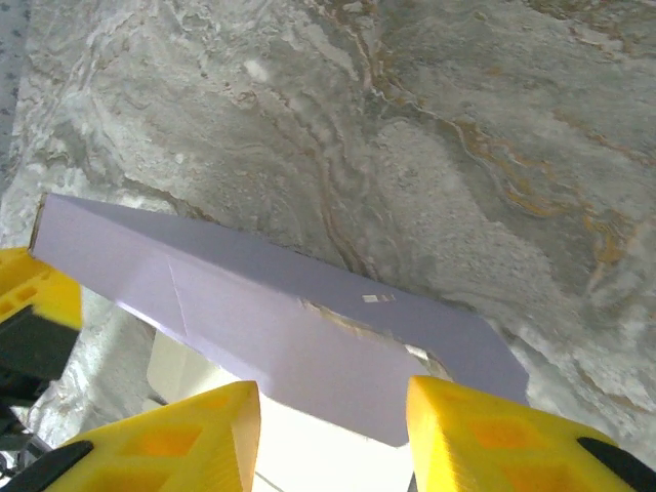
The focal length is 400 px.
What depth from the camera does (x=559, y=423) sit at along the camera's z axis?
67 millimetres

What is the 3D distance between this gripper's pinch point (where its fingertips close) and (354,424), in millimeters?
48

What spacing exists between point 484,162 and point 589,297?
0.325 ft

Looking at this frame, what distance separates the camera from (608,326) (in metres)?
0.216

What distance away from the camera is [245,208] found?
1.132ft

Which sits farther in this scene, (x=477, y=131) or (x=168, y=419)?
(x=477, y=131)

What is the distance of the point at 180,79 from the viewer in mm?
394

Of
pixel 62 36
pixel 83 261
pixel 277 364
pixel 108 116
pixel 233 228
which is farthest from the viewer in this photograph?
pixel 62 36

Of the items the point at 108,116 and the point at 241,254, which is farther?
the point at 108,116

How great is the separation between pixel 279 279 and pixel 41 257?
0.154 metres

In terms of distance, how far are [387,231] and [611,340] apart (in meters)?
0.144

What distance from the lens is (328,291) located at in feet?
0.606

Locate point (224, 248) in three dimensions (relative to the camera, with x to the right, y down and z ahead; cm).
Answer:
(-5.8, 0.1, 22.2)

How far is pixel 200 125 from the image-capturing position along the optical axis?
1.238 feet

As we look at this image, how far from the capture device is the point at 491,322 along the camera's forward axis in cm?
24.5

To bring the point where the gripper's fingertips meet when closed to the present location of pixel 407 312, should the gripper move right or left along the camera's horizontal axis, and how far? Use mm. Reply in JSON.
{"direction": "right", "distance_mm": 36}

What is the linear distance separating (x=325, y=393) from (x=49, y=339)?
18.7 cm

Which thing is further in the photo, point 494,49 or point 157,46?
point 157,46

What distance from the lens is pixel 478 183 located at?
0.253 metres

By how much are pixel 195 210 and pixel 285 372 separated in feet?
0.876

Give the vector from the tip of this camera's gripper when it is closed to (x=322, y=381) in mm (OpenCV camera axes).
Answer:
(-4, 12, 45)

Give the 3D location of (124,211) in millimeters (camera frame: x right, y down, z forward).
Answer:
(-121, -20, 234)

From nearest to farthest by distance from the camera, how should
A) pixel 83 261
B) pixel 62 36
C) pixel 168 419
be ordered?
pixel 168 419, pixel 83 261, pixel 62 36

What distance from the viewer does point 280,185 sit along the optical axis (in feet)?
1.077

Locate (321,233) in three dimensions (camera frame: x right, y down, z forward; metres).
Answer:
(-0.006, -0.010, 0.307)

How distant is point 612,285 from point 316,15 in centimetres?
28.3

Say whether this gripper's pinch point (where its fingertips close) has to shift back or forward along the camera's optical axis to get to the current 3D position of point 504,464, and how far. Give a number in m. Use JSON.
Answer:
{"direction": "back", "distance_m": 0.035}
